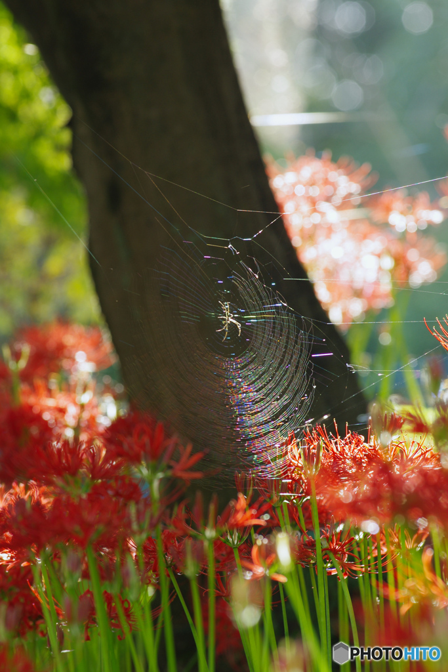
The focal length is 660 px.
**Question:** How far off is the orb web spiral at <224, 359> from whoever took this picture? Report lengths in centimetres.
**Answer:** 87.7 cm

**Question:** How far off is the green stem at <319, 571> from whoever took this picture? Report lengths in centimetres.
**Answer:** 70.1 cm

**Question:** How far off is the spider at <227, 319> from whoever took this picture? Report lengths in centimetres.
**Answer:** 86.3 cm

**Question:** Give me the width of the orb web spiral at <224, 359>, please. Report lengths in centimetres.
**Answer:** 22.8 cm

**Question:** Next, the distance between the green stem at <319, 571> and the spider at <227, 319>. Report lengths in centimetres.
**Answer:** 33.3 cm

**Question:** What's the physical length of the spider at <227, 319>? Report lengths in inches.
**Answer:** 1.9 in

